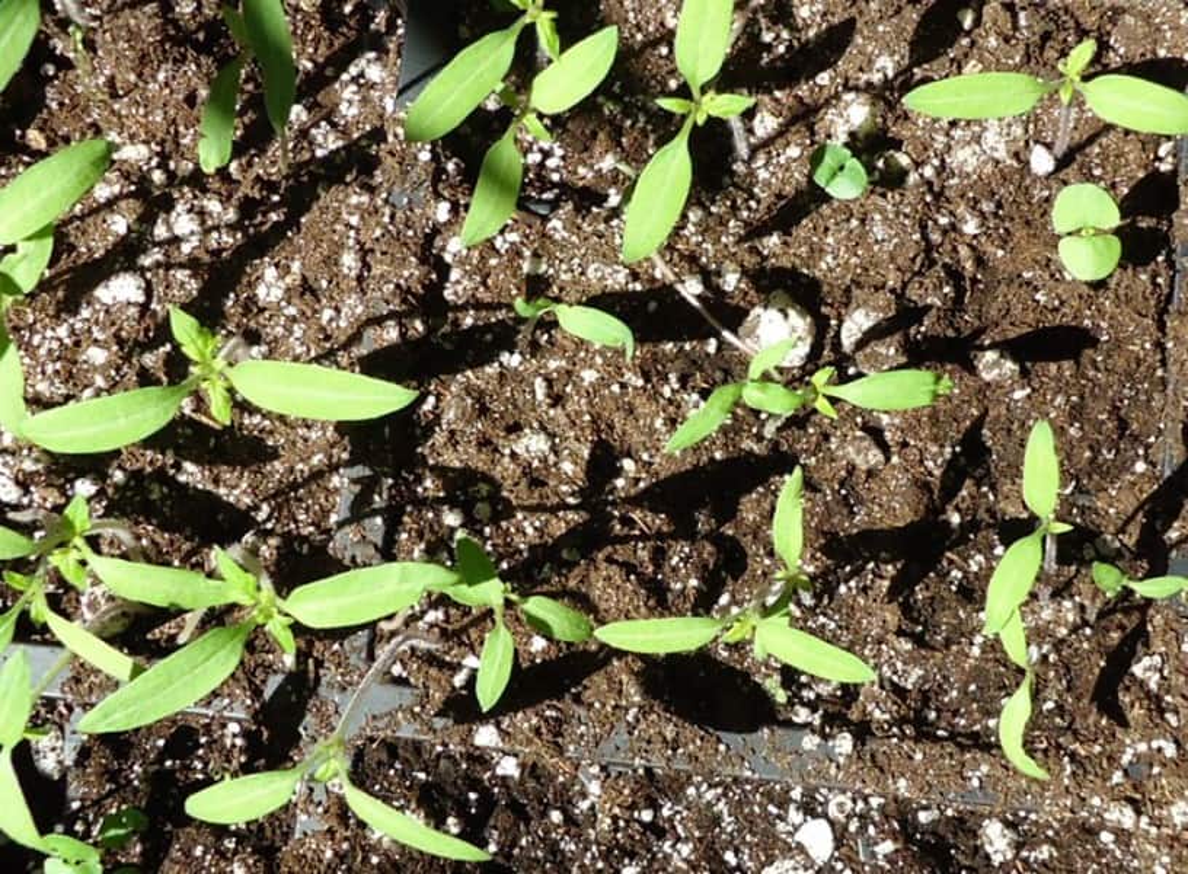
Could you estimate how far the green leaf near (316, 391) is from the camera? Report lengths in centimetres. It's 22.9 centimetres away.
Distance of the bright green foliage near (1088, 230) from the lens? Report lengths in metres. It's about 0.266 metres away.
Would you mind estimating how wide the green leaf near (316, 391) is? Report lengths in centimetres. That'd be about 0.7 centimetres.
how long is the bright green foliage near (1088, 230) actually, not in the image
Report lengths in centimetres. I make the bright green foliage near (1088, 230) about 1.4 centimetres.
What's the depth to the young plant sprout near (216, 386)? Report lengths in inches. Estimated at 9.5 inches.
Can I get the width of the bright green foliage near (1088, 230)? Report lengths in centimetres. I'd put it at 0.9 centimetres.
